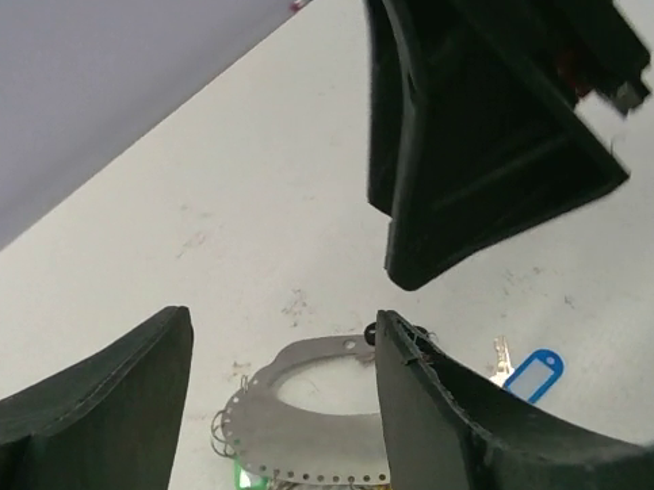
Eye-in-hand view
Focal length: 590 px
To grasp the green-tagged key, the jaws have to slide left.
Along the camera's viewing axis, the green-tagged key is 40cm out.
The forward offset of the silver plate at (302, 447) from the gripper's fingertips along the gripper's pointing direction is 7cm.
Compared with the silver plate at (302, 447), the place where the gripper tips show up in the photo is higher.
